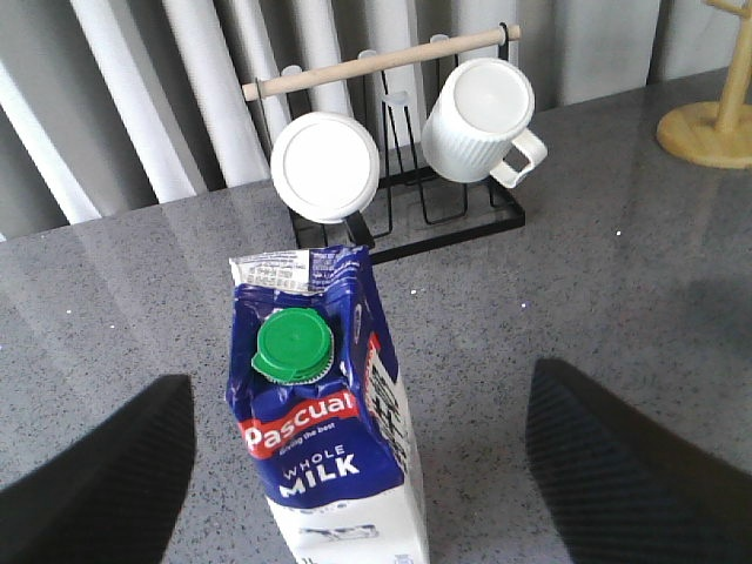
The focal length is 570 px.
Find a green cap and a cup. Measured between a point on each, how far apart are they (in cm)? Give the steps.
Green cap: pixel (296, 340), depth ≈ 24.3 cm
Cup: pixel (482, 114), depth ≈ 47.2 cm
Gap across the image ≈ 19.3 cm
Depth gap = 47.2 - 24.3 = 22.9 cm
Distance = sqrt(gap across the image^2 + depth gap^2) = sqrt(19.3^2 + 22.9^2) = 29.9 cm
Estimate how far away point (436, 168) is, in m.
0.552
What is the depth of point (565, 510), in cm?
9.5
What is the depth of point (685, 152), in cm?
62.8
